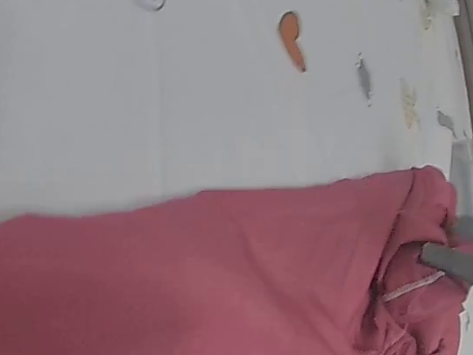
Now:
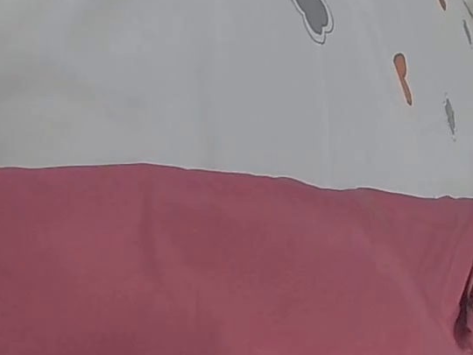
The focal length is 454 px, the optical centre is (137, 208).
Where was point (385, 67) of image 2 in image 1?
[264, 30]
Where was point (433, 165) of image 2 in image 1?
[334, 139]
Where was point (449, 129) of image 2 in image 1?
[362, 94]
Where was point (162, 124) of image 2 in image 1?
out of view
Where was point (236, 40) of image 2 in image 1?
out of view
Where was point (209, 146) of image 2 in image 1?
out of view
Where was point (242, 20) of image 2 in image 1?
out of view
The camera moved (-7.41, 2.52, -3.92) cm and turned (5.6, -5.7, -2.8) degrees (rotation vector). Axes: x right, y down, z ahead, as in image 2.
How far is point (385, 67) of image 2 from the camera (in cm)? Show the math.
In image 1: (264, 30)
Lens distortion: too large to triangulate
Depth by eye ≈ 30.7 cm
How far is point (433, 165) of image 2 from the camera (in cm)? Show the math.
In image 1: (334, 139)
Lens distortion: too large to triangulate
Depth by eye ≈ 35.1 cm
